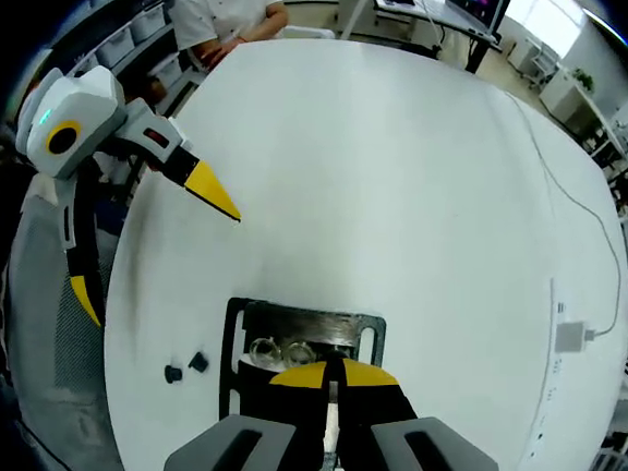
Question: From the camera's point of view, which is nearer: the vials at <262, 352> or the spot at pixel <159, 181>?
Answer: The vials at <262, 352>.

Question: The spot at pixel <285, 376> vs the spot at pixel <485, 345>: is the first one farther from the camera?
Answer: No.

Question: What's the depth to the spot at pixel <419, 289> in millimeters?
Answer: 191 mm.

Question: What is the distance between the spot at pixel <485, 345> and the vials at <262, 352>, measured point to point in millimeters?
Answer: 213 mm.

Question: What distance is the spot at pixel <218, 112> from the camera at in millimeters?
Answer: 279 mm.

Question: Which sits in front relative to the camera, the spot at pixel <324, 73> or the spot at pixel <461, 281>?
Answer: The spot at pixel <461, 281>.

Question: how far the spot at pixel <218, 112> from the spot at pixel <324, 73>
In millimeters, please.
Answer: 172 mm.

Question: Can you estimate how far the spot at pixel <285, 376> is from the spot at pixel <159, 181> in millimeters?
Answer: 277 mm.

